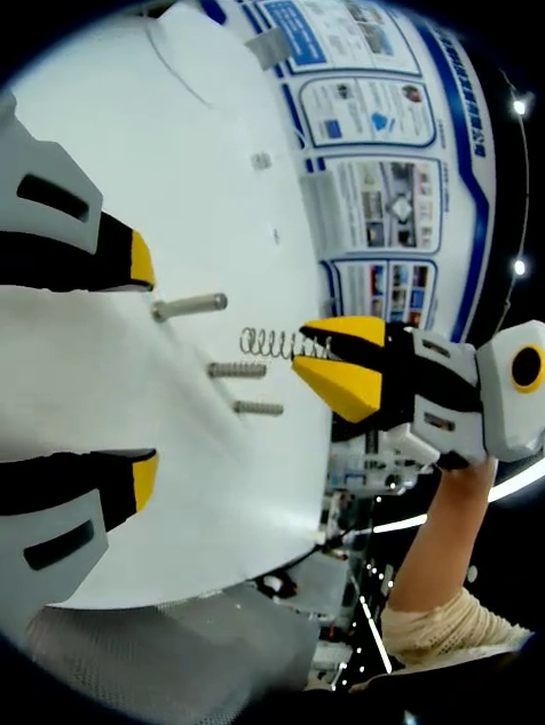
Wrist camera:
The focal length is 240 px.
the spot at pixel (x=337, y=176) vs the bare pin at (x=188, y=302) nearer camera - the bare pin at (x=188, y=302)
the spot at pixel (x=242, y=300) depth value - 0.312 meters
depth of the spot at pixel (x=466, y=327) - 2.214 meters
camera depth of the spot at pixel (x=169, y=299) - 0.178 meters
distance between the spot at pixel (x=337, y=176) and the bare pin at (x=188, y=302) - 2.087 meters
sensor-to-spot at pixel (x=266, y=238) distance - 0.396 meters
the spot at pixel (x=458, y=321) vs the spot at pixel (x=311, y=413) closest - the spot at pixel (x=311, y=413)
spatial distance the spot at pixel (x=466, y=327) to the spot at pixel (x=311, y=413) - 2.658 meters
